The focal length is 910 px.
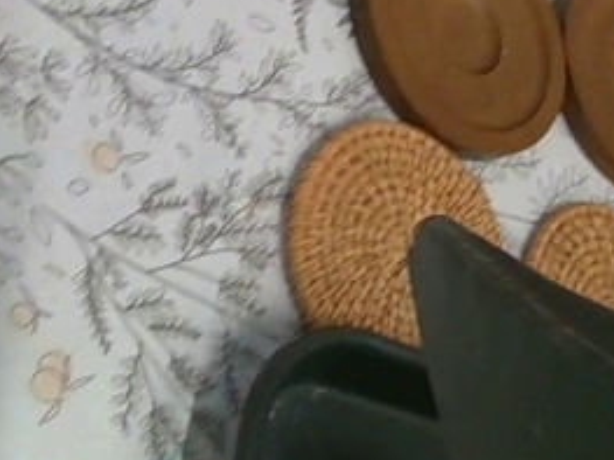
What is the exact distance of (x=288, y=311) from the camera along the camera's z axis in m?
0.30

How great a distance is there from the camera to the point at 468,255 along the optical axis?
0.432 ft

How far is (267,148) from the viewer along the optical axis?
0.31 meters

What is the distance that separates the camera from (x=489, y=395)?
123mm

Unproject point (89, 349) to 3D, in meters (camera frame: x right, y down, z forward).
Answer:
(-0.062, 0.034, 0.258)

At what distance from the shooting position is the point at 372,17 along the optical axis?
334mm

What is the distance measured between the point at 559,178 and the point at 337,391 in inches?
6.04

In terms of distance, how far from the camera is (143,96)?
0.28m

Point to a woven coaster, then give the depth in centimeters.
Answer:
(381, 232), 32.4 centimeters

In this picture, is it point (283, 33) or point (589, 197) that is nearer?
point (283, 33)

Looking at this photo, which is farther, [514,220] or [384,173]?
[514,220]

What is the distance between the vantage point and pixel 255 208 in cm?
30.1

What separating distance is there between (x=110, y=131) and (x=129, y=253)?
0.04 m

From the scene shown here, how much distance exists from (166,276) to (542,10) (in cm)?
21.6

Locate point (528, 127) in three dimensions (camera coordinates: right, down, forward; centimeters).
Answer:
(8.9, -4.2, 37.6)

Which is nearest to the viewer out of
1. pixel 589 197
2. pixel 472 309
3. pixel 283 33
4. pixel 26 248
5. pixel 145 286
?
pixel 472 309

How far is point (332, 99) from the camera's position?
0.33 metres

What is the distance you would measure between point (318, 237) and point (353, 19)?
90mm
